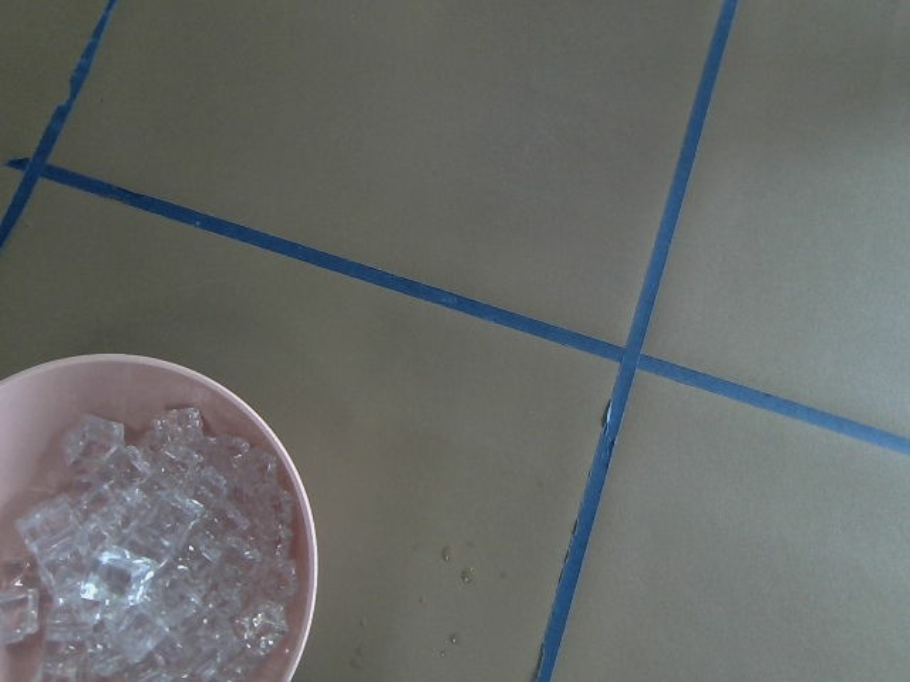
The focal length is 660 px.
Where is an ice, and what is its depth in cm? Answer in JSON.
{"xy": [17, 600], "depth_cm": 34.1}
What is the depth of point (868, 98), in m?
0.455
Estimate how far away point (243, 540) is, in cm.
35.2
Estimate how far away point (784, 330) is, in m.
0.424
